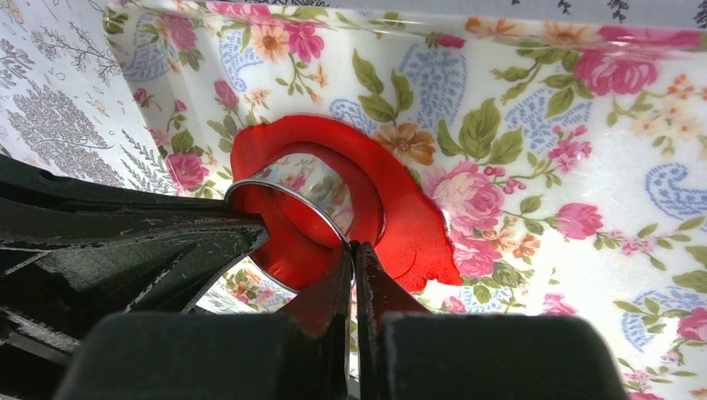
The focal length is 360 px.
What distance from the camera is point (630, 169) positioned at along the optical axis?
0.348 ft

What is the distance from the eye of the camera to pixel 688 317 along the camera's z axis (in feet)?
0.419

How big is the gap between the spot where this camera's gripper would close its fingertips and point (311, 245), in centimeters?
4.5

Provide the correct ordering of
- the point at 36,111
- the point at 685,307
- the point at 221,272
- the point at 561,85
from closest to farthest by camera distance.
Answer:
the point at 561,85 → the point at 685,307 → the point at 221,272 → the point at 36,111

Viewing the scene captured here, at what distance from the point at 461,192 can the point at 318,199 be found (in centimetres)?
5.5

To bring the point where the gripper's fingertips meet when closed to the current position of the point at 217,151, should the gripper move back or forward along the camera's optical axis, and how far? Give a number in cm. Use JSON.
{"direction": "forward", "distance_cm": 5.2}

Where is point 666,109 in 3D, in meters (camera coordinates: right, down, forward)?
(0.082, -0.025, 0.094)

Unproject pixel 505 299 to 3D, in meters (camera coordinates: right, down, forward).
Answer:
(0.068, 0.044, 0.164)

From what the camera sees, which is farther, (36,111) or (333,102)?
(36,111)

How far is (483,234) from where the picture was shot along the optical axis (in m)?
0.147

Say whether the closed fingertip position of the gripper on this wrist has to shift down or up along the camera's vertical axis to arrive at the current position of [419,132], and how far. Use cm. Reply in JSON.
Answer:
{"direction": "up", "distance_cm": 4.5}

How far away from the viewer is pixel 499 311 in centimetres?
17.0

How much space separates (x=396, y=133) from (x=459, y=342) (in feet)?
0.369

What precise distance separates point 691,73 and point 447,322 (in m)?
0.101

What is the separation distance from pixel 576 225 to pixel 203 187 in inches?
8.03

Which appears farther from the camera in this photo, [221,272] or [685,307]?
[221,272]

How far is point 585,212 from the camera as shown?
12.1cm

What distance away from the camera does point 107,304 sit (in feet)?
0.449

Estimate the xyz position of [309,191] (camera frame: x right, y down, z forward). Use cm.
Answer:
(-1.8, -0.5, 13.9)

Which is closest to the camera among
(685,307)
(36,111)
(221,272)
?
(685,307)

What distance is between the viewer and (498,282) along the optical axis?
0.524 ft

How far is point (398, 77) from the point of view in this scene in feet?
0.405

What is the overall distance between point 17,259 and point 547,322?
13.9 cm

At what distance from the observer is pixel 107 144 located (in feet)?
0.863

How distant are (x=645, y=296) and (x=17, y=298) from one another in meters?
0.210

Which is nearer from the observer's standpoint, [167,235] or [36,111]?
[167,235]

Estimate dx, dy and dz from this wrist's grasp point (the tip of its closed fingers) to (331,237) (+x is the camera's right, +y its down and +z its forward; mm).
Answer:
(-12, -1, 31)
